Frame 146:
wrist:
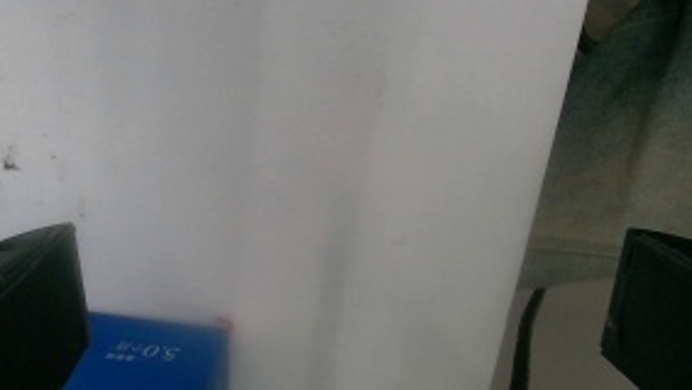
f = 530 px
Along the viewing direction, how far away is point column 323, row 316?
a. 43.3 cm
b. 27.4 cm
b
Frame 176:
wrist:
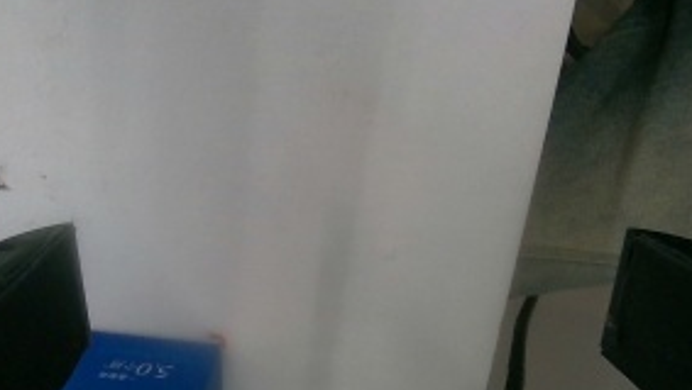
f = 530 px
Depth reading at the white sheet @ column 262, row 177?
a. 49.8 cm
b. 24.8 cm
b
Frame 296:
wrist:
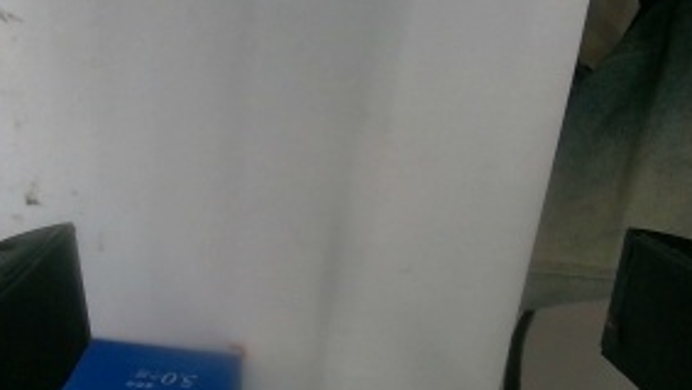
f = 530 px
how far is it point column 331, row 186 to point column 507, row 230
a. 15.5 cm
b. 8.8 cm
b
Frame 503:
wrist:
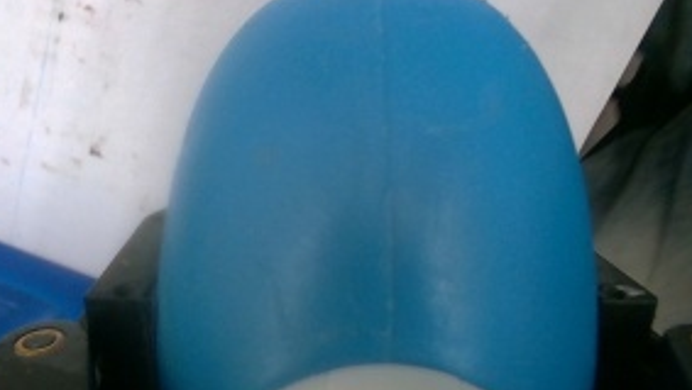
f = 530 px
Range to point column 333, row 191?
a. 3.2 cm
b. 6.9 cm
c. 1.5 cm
b
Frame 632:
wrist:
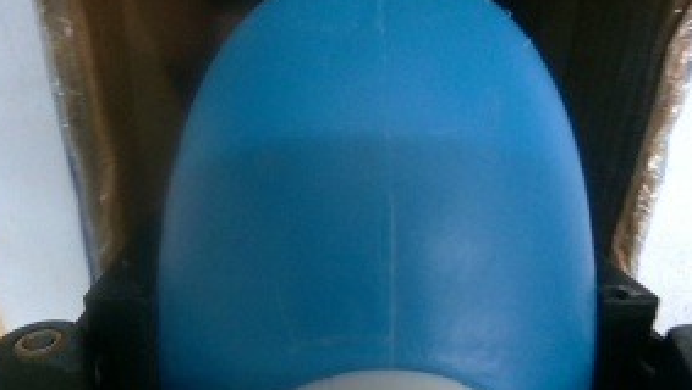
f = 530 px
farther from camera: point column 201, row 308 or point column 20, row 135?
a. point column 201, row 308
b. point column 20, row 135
b
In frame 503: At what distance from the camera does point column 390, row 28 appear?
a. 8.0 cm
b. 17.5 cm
a
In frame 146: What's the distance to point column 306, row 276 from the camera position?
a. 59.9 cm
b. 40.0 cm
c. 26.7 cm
c
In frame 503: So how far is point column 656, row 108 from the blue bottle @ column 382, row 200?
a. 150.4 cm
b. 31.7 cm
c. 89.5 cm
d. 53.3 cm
d
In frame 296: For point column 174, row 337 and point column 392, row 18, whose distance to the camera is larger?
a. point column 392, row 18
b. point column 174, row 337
b
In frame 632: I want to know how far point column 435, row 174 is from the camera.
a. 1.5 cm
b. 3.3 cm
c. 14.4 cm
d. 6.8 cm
d
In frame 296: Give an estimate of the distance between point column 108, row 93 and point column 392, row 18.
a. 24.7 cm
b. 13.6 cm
b
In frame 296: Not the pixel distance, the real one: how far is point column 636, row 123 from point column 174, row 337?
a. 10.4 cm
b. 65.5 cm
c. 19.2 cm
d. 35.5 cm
d
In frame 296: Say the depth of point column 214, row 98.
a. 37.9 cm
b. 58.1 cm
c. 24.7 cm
c
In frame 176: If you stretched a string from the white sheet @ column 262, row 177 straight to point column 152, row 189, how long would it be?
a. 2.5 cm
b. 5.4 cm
b
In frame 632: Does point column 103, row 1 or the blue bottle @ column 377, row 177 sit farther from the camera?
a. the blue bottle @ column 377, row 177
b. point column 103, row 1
b
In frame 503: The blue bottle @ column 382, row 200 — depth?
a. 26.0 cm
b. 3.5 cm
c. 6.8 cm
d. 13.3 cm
c
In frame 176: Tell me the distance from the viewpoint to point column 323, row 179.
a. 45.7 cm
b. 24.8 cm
b
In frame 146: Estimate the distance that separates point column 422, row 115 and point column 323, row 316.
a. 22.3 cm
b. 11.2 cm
b
